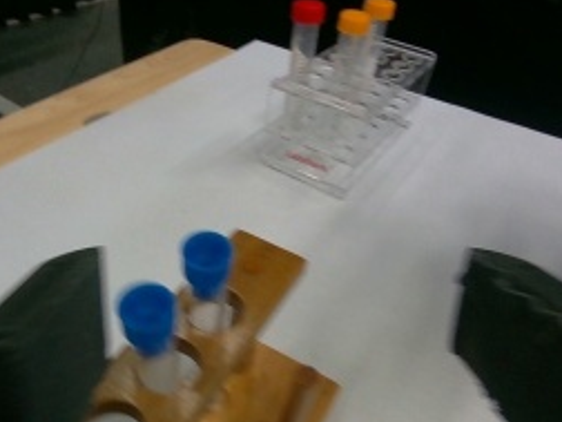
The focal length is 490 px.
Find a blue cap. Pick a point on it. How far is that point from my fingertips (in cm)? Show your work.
Where the fingertips would meet: at (277, 294), depth ~ 11.4 cm
Blue cap: at (208, 248), depth ~ 15.3 cm
Ahead = object depth - fingertip depth = 15.3 - 11.4 = 3.9 cm
Right of the fingertips ~ -1.8 cm
Down from the fingertips ~ -1.2 cm
Straight-line distance = sqrt(ahead**2 + right**2 + down**2) = sqrt(3.9**2 + (-1.8)**2 + (-1.2)**2) = 4.5 cm
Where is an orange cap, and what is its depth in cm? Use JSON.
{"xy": [353, 18], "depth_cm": 33.6}
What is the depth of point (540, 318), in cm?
6.7
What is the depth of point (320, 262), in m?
0.330
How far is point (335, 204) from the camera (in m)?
0.379
